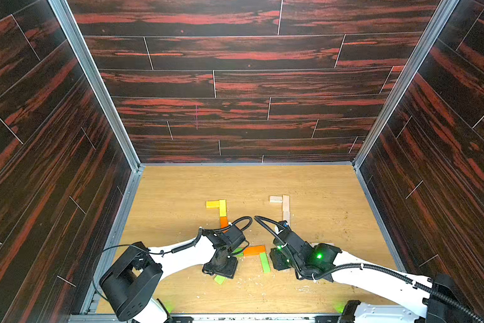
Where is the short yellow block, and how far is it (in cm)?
(211, 205), 103.5 cm
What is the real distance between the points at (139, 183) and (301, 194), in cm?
80.0
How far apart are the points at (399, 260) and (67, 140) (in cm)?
131.7
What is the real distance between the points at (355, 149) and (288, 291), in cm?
78.9
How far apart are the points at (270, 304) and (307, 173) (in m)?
0.646
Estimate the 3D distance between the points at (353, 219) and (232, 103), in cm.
72.5
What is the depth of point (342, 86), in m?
0.906
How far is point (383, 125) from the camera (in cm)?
103.7
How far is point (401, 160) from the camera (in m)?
0.928
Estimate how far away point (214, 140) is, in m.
1.122
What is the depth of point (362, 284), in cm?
50.1
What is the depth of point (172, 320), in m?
0.672
